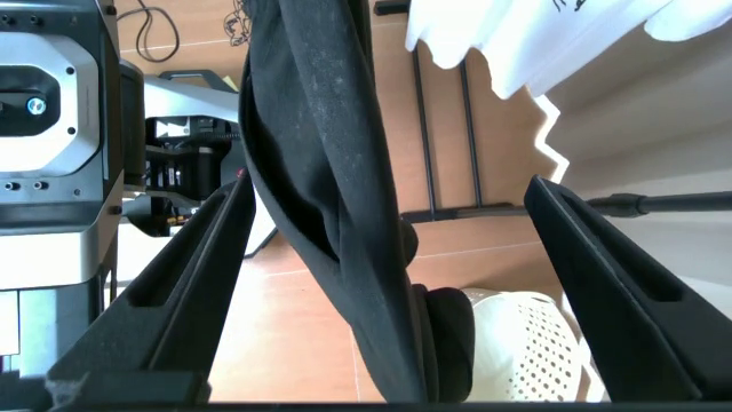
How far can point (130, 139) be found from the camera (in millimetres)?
475

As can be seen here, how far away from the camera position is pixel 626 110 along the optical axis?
1030mm

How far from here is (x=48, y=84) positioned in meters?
0.370

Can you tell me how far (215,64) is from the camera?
121.0 cm

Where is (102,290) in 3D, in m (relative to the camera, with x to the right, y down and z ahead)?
(-0.255, 0.083, 0.351)

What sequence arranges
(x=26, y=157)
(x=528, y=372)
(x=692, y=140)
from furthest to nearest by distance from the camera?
(x=528, y=372)
(x=692, y=140)
(x=26, y=157)

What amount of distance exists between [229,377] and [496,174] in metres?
1.138

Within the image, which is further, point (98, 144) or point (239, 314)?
point (239, 314)

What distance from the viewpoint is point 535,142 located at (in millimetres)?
1251

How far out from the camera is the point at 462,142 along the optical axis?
4.041 ft

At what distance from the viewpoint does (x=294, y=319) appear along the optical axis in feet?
4.115

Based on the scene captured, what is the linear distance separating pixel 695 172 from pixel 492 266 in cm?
59.8

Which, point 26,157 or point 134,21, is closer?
point 26,157

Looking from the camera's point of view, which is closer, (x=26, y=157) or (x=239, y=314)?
(x=26, y=157)

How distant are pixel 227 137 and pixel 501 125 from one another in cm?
88.0

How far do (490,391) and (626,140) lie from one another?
85.2 centimetres

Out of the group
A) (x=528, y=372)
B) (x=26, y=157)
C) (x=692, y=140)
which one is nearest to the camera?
(x=26, y=157)

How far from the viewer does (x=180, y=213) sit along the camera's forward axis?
1037 millimetres

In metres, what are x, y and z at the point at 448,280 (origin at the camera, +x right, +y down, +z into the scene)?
(0.283, 0.257, 1.238)

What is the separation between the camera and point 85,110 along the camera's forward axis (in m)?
0.374

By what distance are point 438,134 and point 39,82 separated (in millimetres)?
1042

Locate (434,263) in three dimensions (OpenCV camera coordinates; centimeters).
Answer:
(23.3, 19.9, 123.8)

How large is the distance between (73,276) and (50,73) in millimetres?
206
